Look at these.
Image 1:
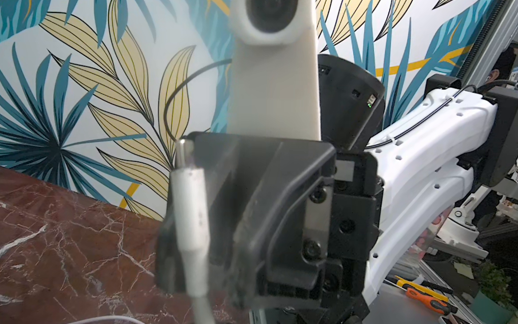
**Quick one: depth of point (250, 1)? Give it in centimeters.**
13.0 centimeters

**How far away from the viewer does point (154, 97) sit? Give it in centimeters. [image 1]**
60.0 centimeters

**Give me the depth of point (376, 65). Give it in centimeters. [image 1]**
64.4 centimeters

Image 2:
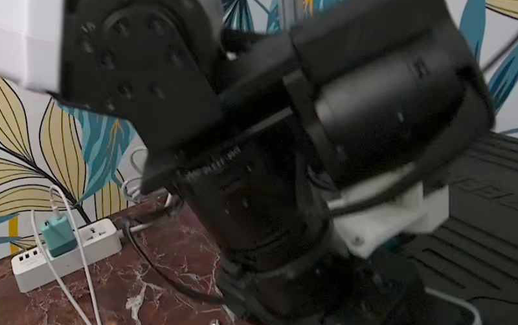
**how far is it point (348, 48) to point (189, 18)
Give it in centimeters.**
6.2 centimeters

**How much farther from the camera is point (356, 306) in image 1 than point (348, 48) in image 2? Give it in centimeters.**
17.3 centimeters

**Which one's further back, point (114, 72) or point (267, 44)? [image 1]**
point (114, 72)

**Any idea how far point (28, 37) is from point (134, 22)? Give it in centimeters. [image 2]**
4.8 centimeters

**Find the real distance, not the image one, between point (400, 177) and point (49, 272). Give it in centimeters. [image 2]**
50.4 centimeters

